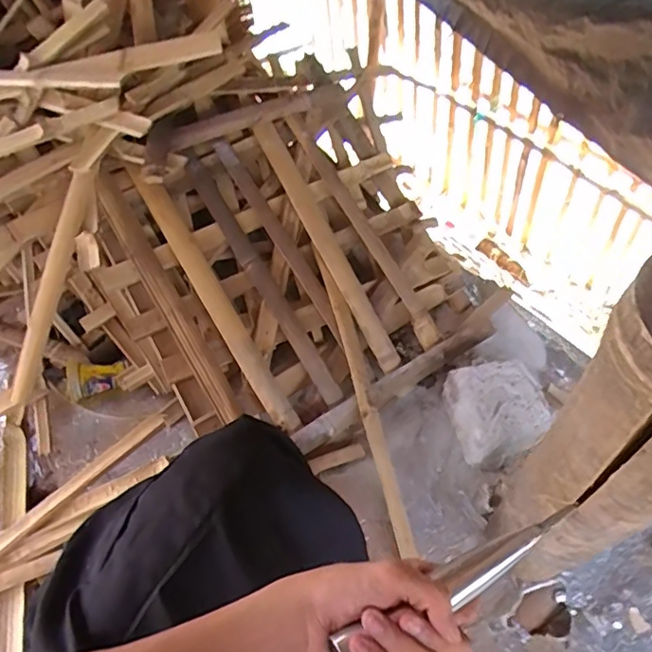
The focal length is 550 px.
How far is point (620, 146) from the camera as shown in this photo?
1.212m

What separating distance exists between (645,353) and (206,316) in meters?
0.645

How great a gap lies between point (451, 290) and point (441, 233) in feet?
2.891

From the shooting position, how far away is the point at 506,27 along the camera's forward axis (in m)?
1.329

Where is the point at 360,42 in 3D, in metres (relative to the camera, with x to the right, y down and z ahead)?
(0.145, -1.193, 2.324)

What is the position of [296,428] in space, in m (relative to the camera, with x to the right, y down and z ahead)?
(-0.041, 0.143, 0.767)

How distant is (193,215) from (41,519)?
19.23 inches

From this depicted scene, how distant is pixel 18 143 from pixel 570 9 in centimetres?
107.4

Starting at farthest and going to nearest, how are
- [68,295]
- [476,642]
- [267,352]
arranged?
[68,295], [267,352], [476,642]

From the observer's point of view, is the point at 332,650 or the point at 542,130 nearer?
the point at 332,650

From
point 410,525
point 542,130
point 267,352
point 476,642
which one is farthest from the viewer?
point 542,130

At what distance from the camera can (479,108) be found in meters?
1.751

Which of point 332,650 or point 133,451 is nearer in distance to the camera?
point 332,650

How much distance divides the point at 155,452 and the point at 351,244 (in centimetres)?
44.6

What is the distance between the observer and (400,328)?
91.2cm

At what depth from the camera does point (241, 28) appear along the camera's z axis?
1.318 meters

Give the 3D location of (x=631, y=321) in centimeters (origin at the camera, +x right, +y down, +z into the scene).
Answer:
(16.2, -0.2, 29.3)

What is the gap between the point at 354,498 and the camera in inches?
29.95

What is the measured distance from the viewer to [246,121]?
2.913ft

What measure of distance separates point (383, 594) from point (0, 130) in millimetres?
791

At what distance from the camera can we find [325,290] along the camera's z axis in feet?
2.819

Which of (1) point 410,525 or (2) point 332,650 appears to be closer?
(2) point 332,650

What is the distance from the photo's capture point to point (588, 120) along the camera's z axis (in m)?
1.288
